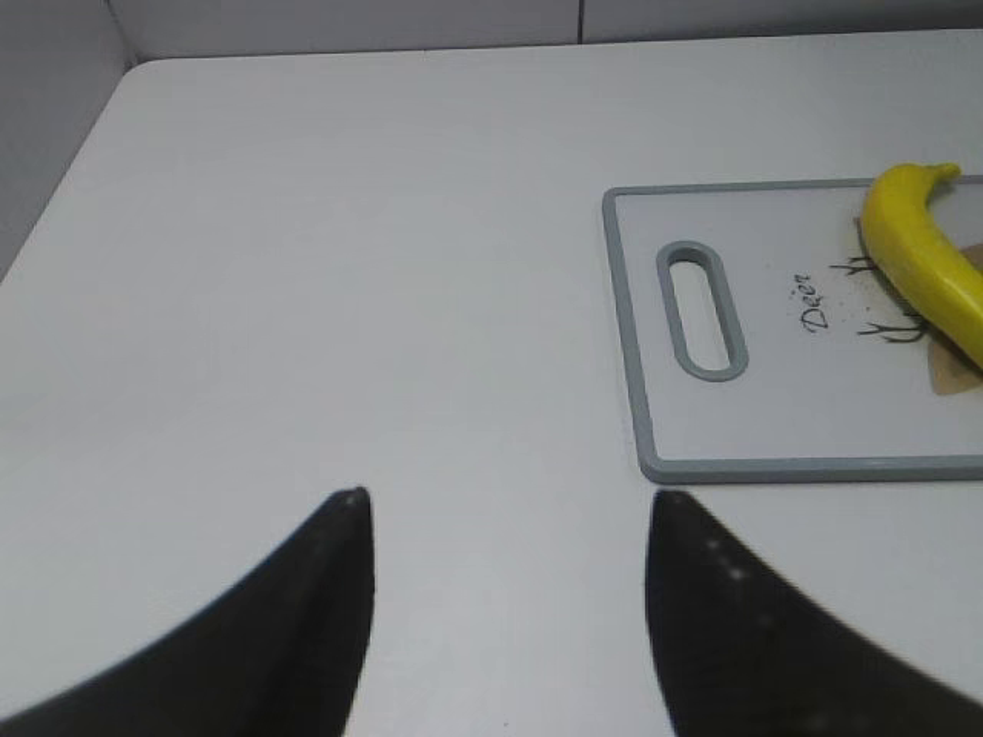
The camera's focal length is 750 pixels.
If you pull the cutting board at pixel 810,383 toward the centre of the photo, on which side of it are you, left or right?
Left
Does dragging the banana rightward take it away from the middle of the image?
Yes
